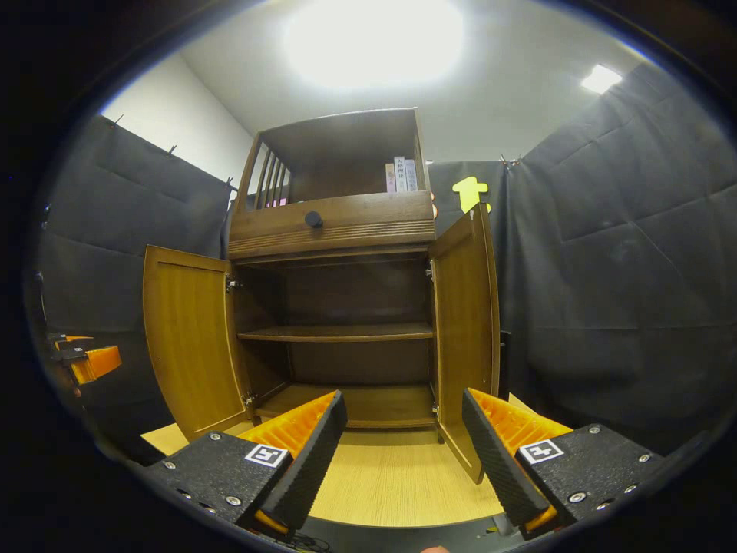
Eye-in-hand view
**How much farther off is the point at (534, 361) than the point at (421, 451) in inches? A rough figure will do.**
14 inches.

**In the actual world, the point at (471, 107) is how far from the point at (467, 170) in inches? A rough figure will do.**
31 inches.

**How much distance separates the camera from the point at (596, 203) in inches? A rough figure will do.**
21 inches.

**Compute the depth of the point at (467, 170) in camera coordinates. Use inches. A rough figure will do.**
53 inches.

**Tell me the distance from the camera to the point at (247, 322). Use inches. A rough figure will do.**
28 inches.

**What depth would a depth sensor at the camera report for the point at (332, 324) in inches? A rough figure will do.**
38 inches.

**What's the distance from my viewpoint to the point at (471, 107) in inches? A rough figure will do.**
54 inches.

